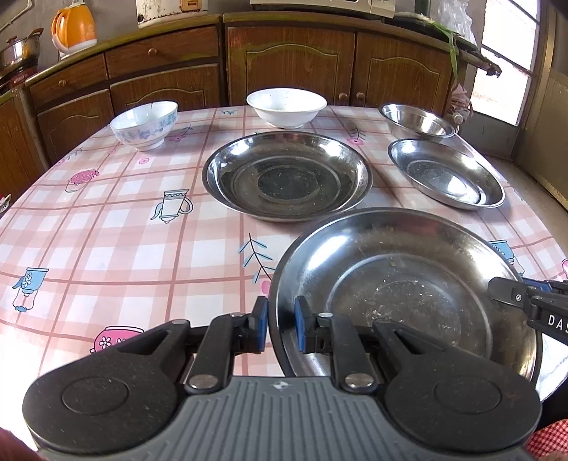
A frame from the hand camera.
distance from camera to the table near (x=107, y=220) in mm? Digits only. 292
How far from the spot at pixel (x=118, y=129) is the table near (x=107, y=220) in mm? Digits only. 170
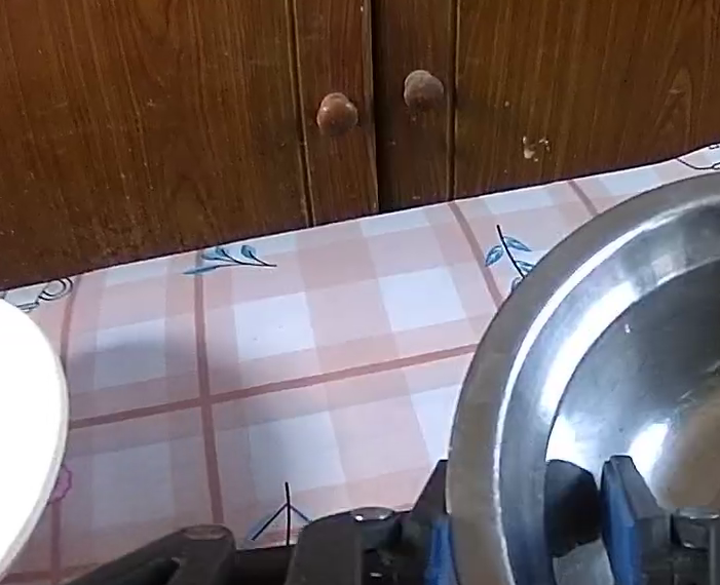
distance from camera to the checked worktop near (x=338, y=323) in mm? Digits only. 340
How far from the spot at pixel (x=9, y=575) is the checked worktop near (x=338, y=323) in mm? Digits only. 178
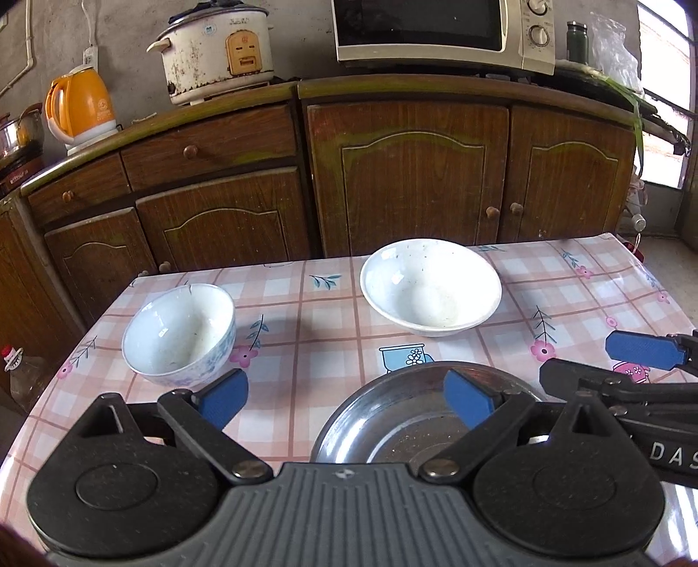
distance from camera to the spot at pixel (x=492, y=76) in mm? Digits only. 526
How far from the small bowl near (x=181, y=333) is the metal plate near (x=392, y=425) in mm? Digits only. 249
